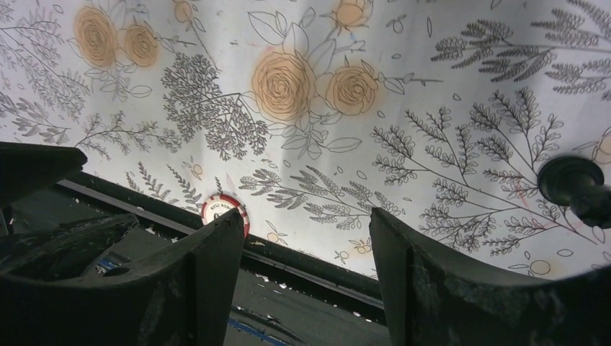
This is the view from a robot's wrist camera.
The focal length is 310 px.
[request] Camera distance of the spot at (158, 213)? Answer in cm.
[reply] That's 26.2 centimeters.
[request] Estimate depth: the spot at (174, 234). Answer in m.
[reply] I'd say 0.262 meters.
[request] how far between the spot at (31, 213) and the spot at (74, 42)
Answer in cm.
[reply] Around 20.7 centimeters.
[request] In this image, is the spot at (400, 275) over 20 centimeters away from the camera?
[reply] Nope.
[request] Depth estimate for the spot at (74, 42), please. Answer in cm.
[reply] Approximately 22.6 centimeters.
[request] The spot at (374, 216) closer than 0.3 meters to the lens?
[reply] Yep.
